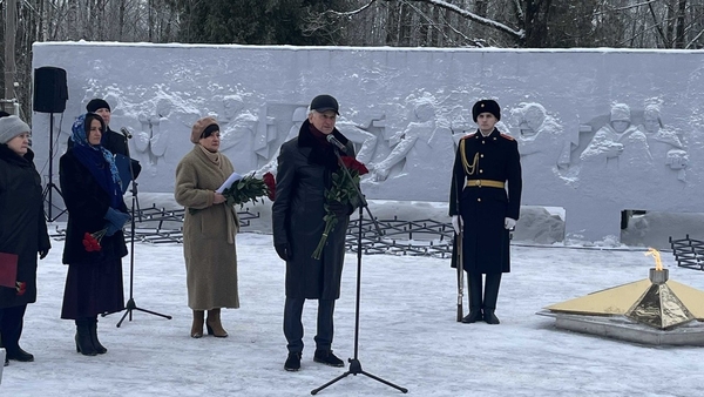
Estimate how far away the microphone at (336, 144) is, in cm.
610.5
